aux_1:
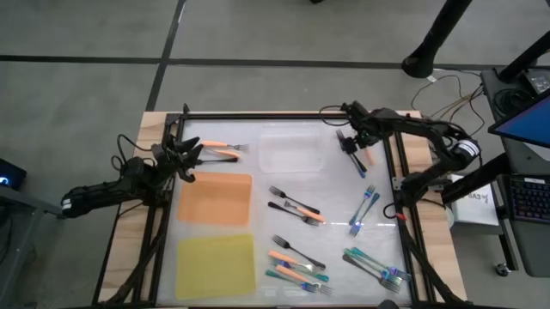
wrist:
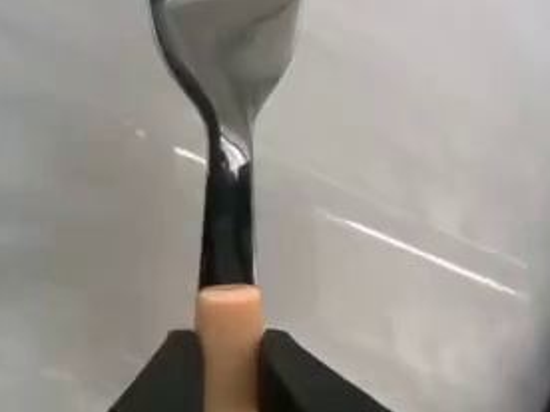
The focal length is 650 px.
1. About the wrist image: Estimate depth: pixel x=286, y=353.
The camera is 3.7 inches from pixel x=286, y=353.
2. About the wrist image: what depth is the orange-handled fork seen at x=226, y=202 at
Somewhere near 4.6 inches.
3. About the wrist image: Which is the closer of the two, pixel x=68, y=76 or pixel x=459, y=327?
That would be pixel x=68, y=76.
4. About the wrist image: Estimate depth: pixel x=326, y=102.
Depth: 5.6 inches.
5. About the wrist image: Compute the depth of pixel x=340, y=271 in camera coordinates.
5.8 inches, roughly.
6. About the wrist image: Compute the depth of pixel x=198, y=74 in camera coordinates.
4.6 inches from the camera.
